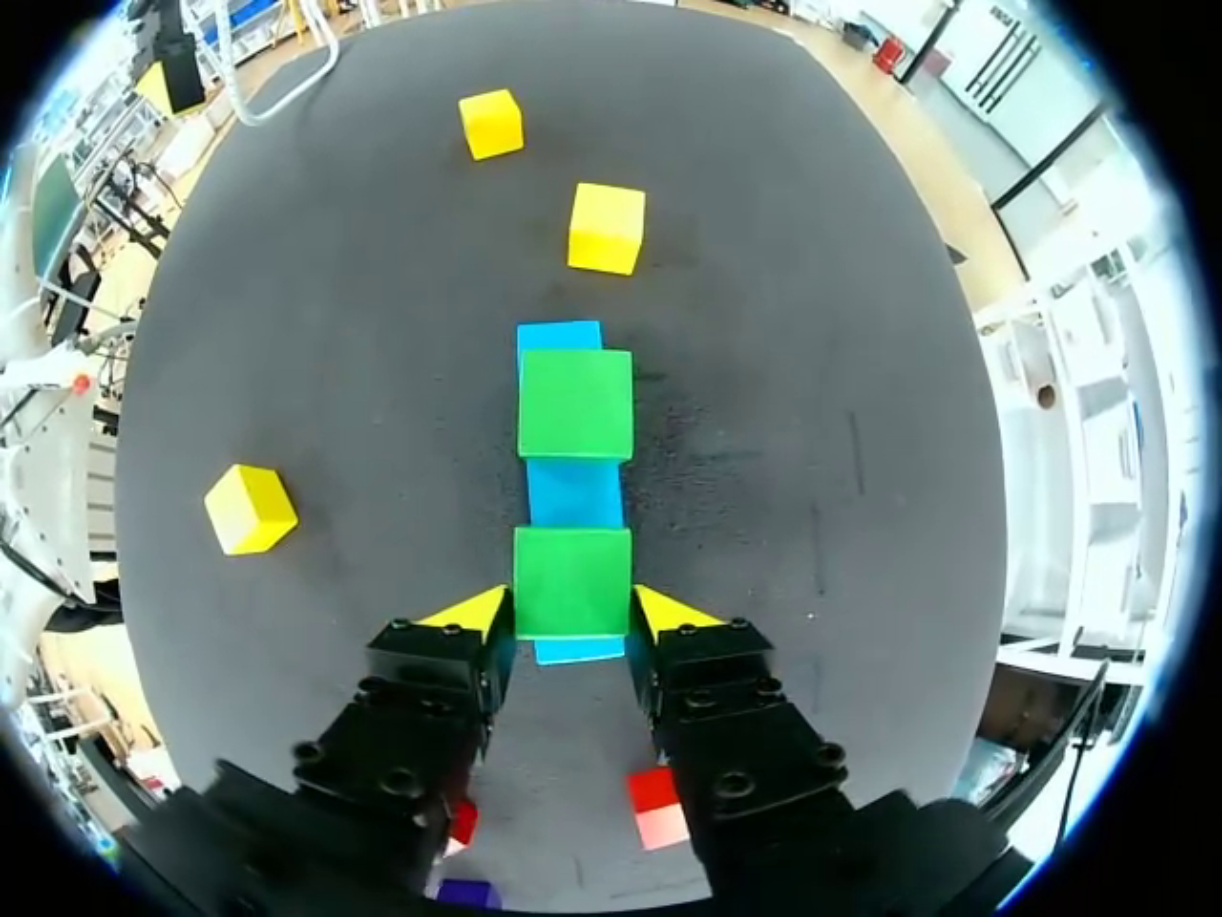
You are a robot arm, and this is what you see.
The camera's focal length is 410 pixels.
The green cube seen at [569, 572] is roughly 1.1 inches across.
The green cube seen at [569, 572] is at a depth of 3.9 inches.
